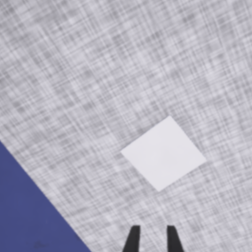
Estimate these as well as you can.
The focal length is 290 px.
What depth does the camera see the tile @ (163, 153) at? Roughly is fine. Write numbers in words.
Two hundred fifty-one millimetres
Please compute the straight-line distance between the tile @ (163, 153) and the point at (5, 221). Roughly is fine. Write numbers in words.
One hundred seventy-seven millimetres
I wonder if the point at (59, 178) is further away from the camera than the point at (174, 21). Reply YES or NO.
YES
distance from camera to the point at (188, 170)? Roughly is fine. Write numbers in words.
Two hundred fifty-five millimetres
